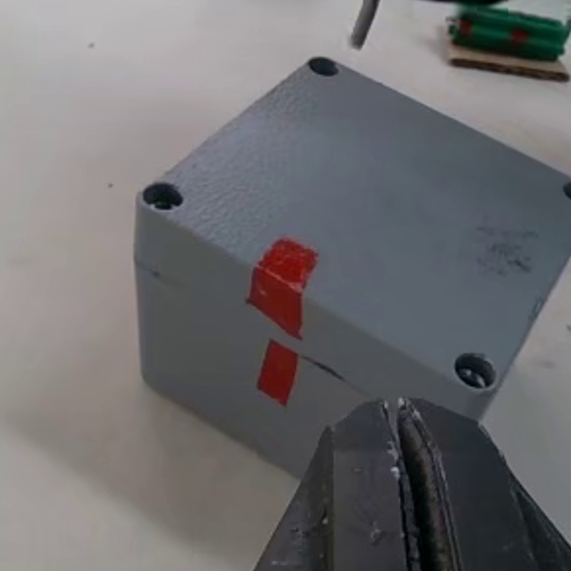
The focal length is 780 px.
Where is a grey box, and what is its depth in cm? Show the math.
Location: (434, 236)
Endpoints: (159, 178), (508, 366)
Apparent size = sqrt((508 - 159)**2 + (366 - 178)**2) = 396 px
Real size ~ 7.8 cm
Distance from the camera = focal length * real size / apparent size = 780 * 7.8 / 396 = 15.4 cm
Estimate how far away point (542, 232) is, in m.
0.166
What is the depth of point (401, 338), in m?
0.141
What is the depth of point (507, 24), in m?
0.307
